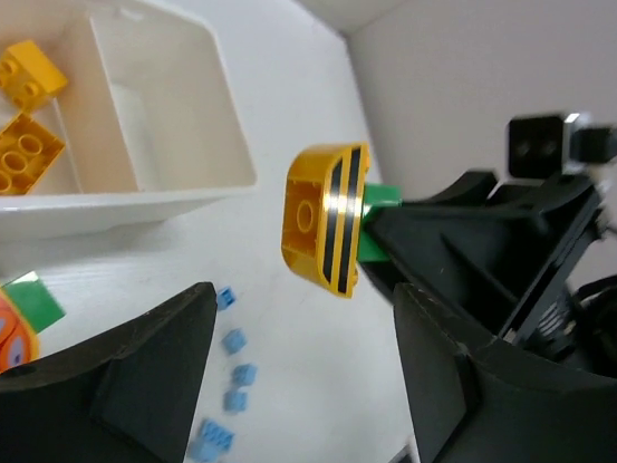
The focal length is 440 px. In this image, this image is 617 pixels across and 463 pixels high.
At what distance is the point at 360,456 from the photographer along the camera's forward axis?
1.622 ft

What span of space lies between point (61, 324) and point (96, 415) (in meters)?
0.25

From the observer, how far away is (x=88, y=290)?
0.30m

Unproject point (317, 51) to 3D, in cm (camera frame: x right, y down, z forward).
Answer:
(1.5, -29.3, 71.9)

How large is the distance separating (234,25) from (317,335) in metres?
0.39

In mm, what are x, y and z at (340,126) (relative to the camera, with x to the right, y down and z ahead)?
(53, -169, 709)

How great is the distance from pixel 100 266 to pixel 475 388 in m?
0.30

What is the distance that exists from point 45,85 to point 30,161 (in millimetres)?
49

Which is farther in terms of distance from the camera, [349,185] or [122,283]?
[122,283]

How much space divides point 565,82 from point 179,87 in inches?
23.29

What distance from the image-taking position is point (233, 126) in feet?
1.12

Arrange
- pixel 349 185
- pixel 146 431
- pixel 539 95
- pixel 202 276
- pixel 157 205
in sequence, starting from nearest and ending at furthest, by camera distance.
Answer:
pixel 146 431
pixel 349 185
pixel 157 205
pixel 202 276
pixel 539 95

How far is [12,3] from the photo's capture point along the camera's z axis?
0.854ft

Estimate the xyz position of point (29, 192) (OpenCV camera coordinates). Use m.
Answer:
(-0.166, -0.023, 0.266)

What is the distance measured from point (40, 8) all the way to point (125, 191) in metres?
0.12

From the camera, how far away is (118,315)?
315 mm

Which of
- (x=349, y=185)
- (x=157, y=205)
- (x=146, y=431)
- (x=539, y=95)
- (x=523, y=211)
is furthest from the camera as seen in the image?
(x=539, y=95)

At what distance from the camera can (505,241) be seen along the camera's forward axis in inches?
8.20

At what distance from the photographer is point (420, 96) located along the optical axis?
79.3cm

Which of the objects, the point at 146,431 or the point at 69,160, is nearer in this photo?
the point at 146,431

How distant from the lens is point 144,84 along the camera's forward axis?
37.5 centimetres

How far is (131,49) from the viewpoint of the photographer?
335 mm

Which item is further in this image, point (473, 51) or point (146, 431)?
point (473, 51)
